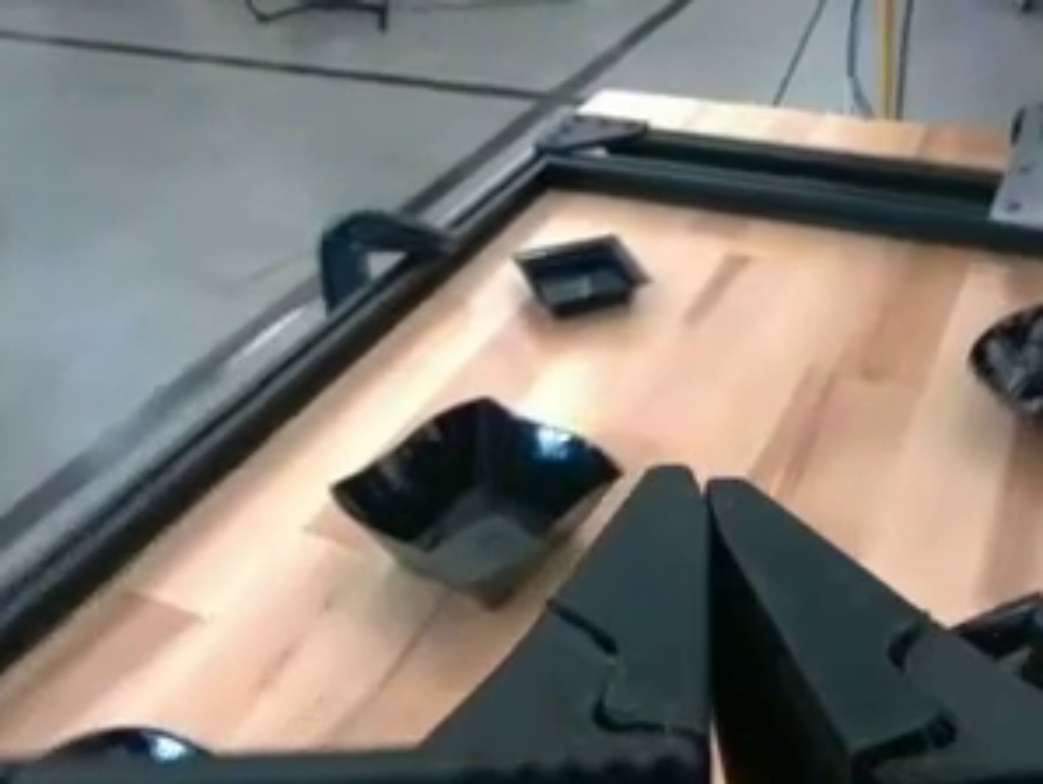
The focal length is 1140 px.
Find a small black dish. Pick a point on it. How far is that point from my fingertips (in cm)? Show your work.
Where the fingertips would meet: at (716, 523), depth ≈ 11.0 cm
Small black dish: at (474, 491), depth ≈ 46.5 cm
Forward = object depth − fingertip depth = 46.5 − 11.0 = 35.5 cm
Right of the fingertips ≈ -6.6 cm
Down from the fingertips ≈ 4.9 cm
Straight-line distance = √(forward² + right² + down²) = √(35.5² + (-6.6)² + 4.9²) = 36.4 cm
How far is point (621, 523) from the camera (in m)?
0.094
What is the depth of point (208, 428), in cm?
51.3
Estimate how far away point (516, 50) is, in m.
3.718
